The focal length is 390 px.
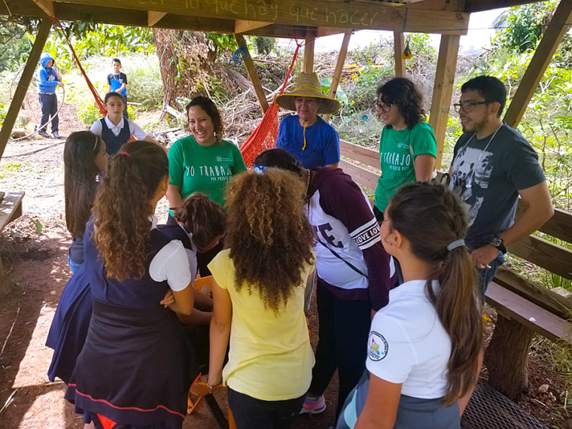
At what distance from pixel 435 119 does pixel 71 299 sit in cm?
252

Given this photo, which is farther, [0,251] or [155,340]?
[0,251]

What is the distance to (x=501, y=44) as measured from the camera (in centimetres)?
730

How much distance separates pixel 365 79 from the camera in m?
8.16

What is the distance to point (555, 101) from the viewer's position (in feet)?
13.0

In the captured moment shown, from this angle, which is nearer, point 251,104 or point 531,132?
point 531,132

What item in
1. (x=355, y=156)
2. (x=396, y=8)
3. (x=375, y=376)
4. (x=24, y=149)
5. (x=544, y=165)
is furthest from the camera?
(x=24, y=149)

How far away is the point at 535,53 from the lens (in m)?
1.99

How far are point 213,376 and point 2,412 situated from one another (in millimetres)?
1385

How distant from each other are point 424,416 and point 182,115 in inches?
285

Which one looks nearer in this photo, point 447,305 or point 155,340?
point 447,305

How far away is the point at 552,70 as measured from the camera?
4.30 m

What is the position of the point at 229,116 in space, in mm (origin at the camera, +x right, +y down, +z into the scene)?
(-1068, -1871, 7340)

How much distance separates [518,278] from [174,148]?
214 cm

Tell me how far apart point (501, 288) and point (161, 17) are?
9.33ft

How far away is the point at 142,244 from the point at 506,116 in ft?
6.70

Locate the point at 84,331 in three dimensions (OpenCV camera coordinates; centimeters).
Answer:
(-78, 45, 148)

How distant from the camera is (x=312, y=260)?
3.84ft

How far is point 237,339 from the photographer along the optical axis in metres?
1.16

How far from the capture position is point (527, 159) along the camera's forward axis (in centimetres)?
149

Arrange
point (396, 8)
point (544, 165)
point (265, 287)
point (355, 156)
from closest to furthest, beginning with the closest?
point (265, 287), point (396, 8), point (544, 165), point (355, 156)

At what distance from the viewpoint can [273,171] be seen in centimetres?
113

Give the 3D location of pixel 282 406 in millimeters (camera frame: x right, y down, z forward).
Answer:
(-10, 575, 1156)
